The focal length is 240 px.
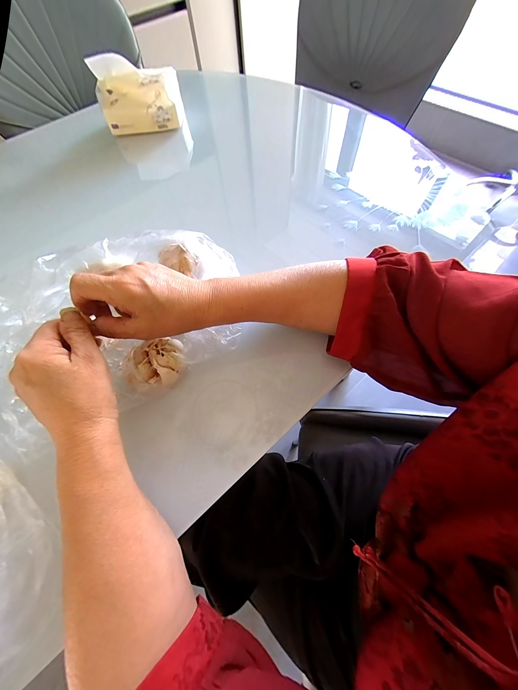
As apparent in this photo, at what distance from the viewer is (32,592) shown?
0.179 metres

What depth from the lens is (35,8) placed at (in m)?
0.529

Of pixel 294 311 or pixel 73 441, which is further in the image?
pixel 294 311

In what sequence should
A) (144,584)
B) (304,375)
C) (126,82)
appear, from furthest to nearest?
(126,82), (304,375), (144,584)

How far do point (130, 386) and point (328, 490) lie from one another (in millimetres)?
283

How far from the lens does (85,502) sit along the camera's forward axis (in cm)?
17.0

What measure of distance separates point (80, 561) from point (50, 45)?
99.7cm

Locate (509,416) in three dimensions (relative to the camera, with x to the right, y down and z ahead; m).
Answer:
(0.171, 0.049, 0.168)

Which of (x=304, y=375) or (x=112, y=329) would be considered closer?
(x=112, y=329)

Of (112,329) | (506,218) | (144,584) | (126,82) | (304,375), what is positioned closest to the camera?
(144,584)

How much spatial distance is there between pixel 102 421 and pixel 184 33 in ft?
5.319

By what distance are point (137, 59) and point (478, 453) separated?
1034mm

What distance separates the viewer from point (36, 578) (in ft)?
0.599

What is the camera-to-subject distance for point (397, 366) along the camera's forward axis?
10.10 inches

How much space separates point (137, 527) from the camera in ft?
0.600

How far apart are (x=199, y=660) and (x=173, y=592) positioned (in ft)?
0.147

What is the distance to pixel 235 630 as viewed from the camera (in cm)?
21.1

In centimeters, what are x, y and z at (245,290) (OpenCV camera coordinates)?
(-1.3, -5.2, 23.4)

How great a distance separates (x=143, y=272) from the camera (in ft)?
0.708

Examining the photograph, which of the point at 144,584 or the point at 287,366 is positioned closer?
the point at 144,584

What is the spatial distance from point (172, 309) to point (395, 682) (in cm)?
30.4

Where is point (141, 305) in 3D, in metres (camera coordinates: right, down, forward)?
(-0.101, -0.034, 0.211)

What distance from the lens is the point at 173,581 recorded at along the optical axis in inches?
7.20
